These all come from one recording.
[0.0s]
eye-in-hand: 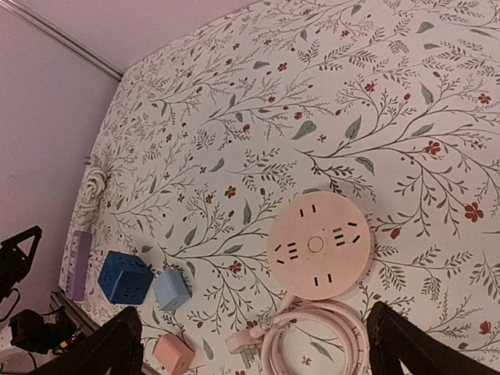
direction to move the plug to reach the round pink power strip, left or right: right
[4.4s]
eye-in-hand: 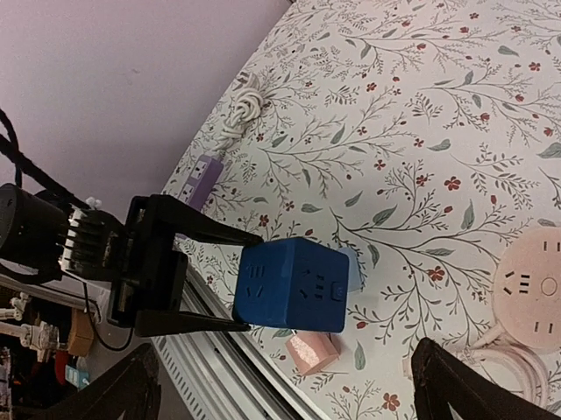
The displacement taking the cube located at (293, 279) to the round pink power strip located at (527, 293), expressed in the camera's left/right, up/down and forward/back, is 0.188 m right, 0.025 m down and 0.002 m back.
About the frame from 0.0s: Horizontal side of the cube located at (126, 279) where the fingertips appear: right
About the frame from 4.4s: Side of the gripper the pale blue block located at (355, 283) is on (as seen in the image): right
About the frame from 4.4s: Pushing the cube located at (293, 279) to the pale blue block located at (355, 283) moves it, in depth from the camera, farther
